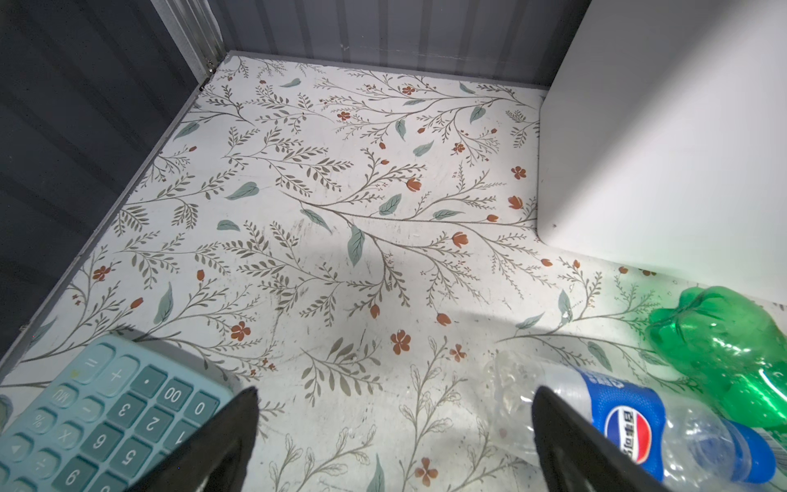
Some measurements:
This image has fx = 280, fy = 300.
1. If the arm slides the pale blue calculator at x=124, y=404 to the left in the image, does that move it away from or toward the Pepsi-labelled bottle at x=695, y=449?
away from
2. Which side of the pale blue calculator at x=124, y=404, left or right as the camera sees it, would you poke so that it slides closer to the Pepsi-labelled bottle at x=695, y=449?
left
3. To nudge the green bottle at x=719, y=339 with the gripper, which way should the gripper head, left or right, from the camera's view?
right
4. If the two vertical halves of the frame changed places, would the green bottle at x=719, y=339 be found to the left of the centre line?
yes
